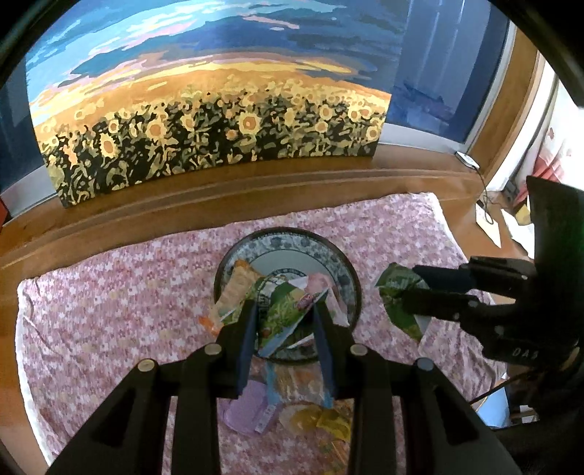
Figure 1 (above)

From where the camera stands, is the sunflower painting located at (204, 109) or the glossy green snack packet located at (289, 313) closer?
the glossy green snack packet
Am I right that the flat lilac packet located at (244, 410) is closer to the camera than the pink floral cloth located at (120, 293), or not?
yep
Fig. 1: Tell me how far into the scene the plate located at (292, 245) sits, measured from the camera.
30.2 cm
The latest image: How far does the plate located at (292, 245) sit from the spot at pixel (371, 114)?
23.6 cm
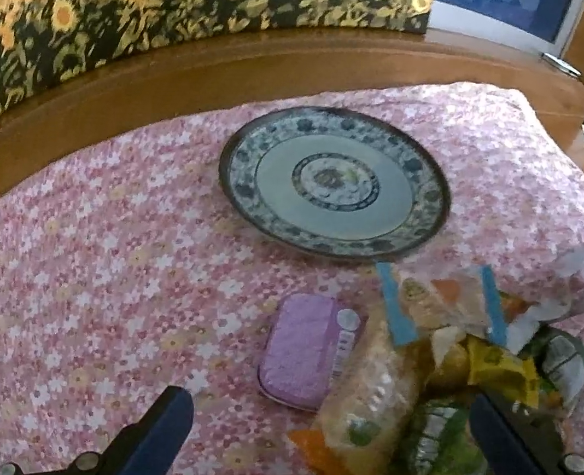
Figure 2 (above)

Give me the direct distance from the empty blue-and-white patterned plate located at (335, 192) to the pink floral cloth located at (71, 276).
20.2 cm
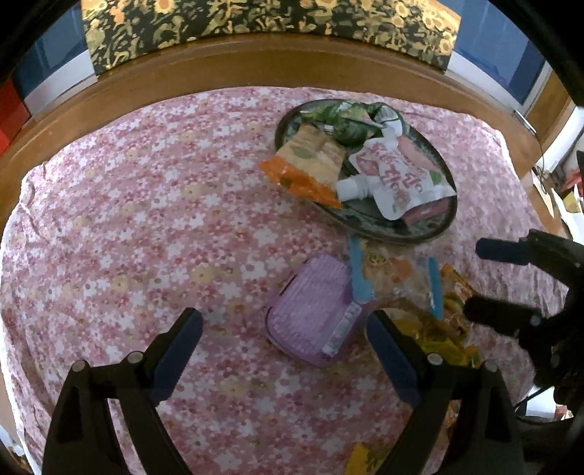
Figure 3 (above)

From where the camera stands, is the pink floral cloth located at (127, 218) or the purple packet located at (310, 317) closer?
the purple packet
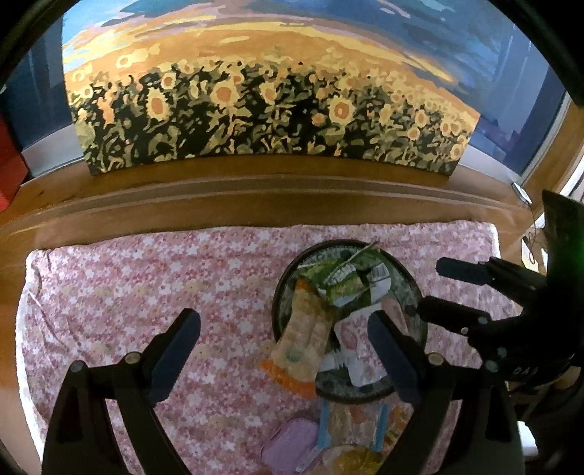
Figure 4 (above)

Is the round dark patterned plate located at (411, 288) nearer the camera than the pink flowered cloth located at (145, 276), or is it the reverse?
the pink flowered cloth
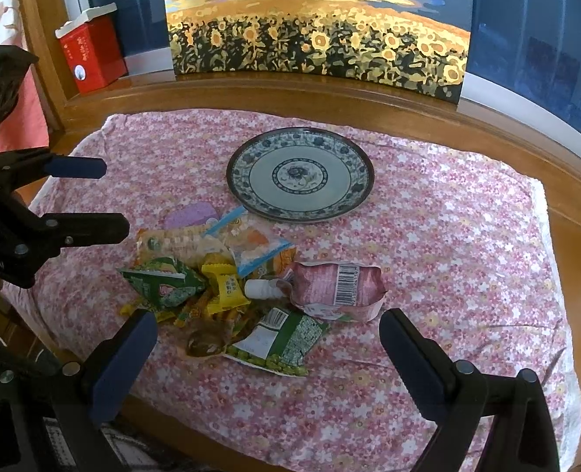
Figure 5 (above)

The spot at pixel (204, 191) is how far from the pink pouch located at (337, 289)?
21.9 cm
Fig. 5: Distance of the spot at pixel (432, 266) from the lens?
23.7 cm
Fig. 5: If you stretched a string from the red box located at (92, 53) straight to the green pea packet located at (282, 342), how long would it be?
70.4 cm
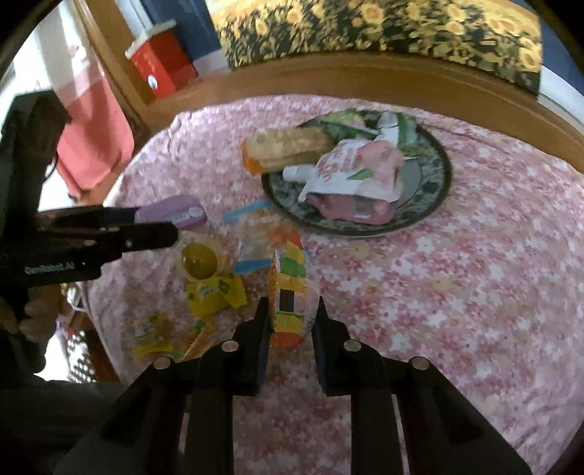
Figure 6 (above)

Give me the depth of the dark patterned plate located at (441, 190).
14.4 cm
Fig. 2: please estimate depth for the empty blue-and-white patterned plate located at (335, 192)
25.0 cm
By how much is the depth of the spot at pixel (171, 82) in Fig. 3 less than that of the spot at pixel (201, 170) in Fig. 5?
17.6 cm
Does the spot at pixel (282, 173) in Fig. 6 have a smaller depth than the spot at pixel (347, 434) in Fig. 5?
nope
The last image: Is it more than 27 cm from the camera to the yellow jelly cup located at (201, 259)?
nope
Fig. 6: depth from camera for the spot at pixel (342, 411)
10.0 cm
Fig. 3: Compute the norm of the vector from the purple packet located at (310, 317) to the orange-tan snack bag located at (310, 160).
8.8 cm
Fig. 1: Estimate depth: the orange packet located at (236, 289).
23.0 cm
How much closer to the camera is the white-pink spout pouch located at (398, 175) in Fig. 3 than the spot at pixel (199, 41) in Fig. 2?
12.6 cm
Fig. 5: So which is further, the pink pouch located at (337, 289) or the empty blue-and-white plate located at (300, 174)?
the empty blue-and-white plate
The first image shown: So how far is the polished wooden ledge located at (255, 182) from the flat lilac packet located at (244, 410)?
25.3 cm
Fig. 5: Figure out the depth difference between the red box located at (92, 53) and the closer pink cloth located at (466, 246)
13.4 cm
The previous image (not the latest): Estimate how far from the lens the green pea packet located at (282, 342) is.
16.4 cm
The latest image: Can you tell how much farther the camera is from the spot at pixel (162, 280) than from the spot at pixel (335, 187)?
4.1 cm
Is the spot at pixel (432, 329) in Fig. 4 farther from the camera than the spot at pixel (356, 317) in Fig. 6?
yep
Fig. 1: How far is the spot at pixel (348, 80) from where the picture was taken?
22.3 cm
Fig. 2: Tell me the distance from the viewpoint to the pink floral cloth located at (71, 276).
19.3 cm
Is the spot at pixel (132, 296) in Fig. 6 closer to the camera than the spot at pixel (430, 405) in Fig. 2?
nope
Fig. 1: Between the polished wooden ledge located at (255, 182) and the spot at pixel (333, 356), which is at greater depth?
the polished wooden ledge located at (255, 182)
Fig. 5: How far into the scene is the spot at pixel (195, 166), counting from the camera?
34.2 cm
